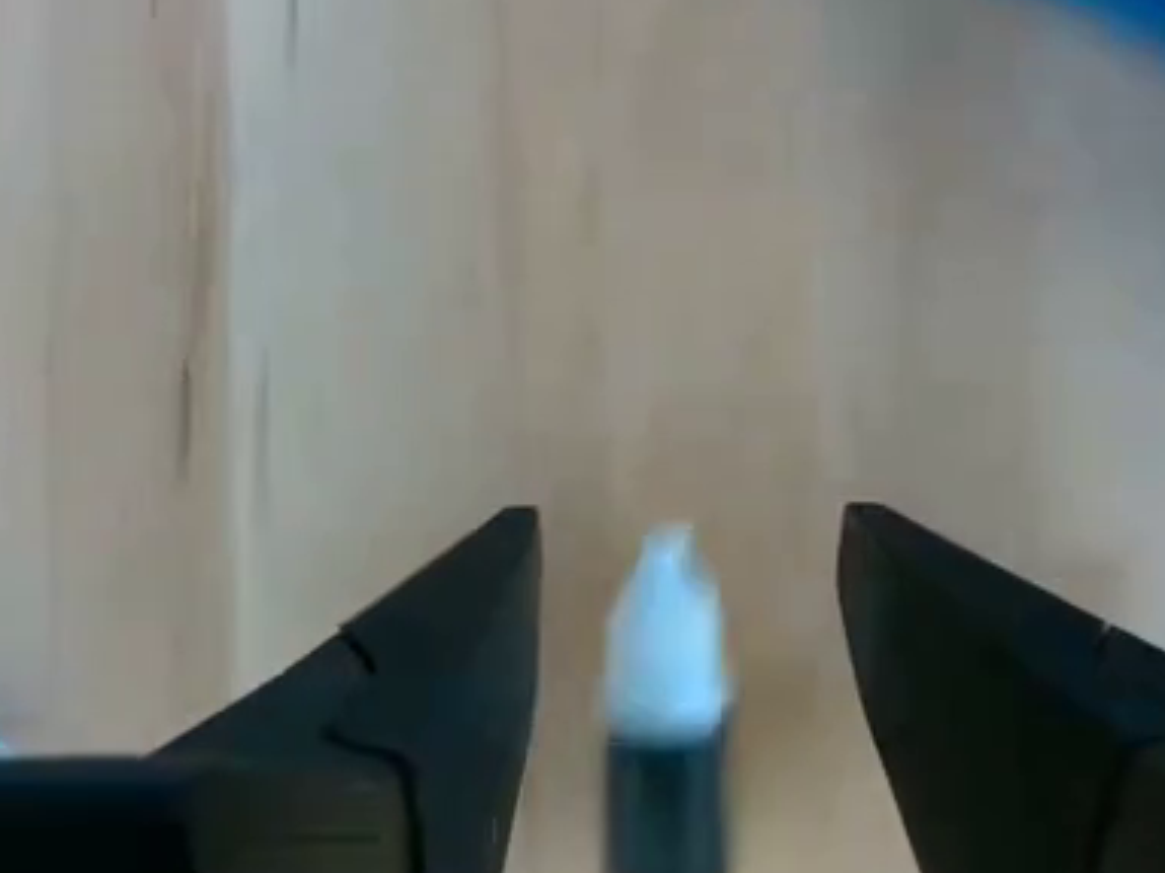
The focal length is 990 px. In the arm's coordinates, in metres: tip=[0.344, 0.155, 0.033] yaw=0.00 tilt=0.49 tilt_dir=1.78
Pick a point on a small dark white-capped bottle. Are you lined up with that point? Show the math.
Small dark white-capped bottle: pixel (667, 682)
Spot straight below the gripper: (716, 543)
Error right in the image: about -0.007 m
Error up in the image: about -0.018 m
Image right, in the arm's axes = (cos(yaw), sin(yaw)) = (cos(0.00), sin(0.00)) = (1.000, 0.000)
Image up, in the arm's axes = (-sin(yaw), cos(yaw)) = (0.000, 1.000)
Move = error right * image right + error up * image up = -0.007 * (1.000, 0.000) + (-0.018) * (0.000, 1.000) = (-0.007, -0.018) m
Target = tip + move = (0.344, 0.155) + (-0.007, -0.018) = (0.337, 0.137) m
Length of the move = sqrt((-0.007)^2 + (-0.018)^2) = 0.019 m
Lined up (within 0.02 m)? 0.019 < 0.02, so yes
